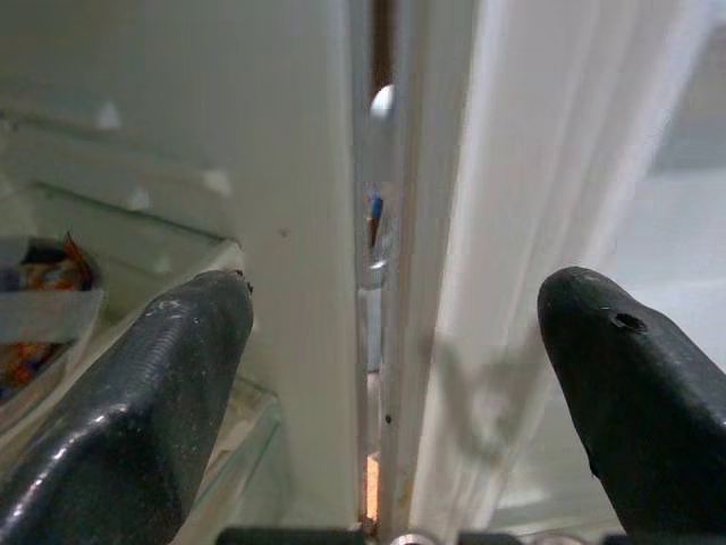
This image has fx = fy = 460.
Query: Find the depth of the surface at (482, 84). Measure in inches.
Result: 7.4in
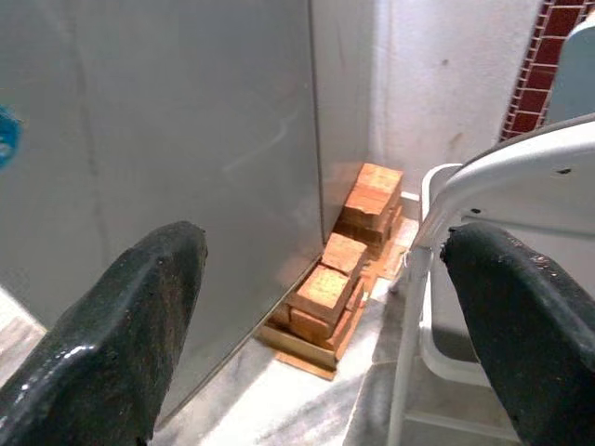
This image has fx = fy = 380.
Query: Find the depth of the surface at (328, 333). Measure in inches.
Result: 30.2in
